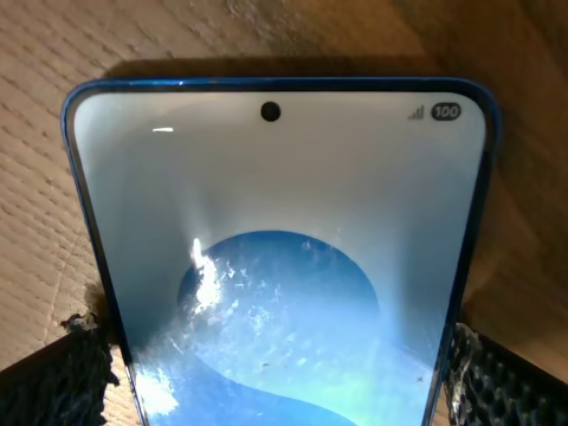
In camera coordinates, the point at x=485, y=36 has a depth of 6.6 cm.
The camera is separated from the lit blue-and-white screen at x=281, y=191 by 7.0 cm.
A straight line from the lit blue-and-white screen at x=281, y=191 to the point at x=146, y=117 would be 2.7 cm long.
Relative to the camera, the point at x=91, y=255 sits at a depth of 9.1 cm.
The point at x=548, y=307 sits 8.9 cm from the camera.
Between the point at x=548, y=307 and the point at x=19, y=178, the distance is 12.3 cm.
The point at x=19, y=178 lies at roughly 8.3 cm from the camera.
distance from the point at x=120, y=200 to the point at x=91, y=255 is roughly 2.6 cm
